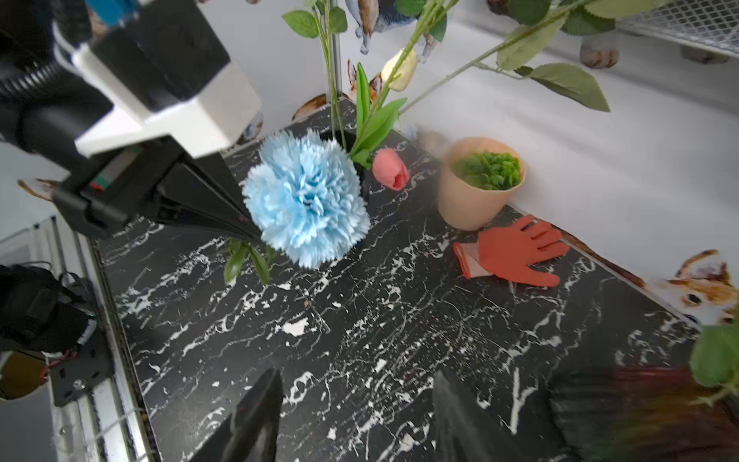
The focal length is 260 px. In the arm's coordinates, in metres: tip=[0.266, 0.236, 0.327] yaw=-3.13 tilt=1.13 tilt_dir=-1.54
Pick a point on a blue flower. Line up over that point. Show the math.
Blue flower: pixel (305, 200)
Spot straight below the gripper: (366, 431)
Gap right in the picture ≈ -0.026 m
Gap up in the picture ≈ 0.068 m
Picture right, in the arm's axes = (cos(yaw), sin(yaw)) = (cos(-3.13), sin(-3.13)) = (-1.000, -0.012)
Picture up, in the arm's axes = (-sin(yaw), cos(yaw)) = (0.012, -1.000)
Move = gap right · picture right + gap up · picture up = -0.026 · (-1.000, -0.012) + 0.068 · (0.012, -1.000) = (0.027, -0.068) m
Goal = tip + move = (0.266, 0.236) + (0.027, -0.068) = (0.293, 0.168) m
Distance to move = √(0.027² + (-0.068)²) = 0.073 m
Lined up before moving (within 0.02 m)? 0.073 ≥ 0.02, so no
